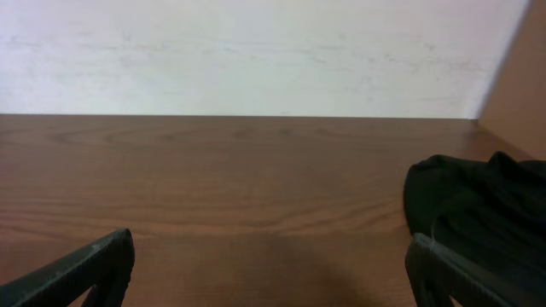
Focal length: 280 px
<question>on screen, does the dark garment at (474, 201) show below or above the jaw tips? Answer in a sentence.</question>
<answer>The dark garment at (474, 201) appears above the jaw tips in the shot.</answer>
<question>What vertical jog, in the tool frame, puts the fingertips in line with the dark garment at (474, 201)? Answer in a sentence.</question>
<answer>Move 4.7 inches down.</answer>
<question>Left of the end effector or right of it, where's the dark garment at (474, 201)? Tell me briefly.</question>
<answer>Hmm, right.</answer>
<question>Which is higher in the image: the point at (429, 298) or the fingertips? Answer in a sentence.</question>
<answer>The fingertips are higher in the image.</answer>
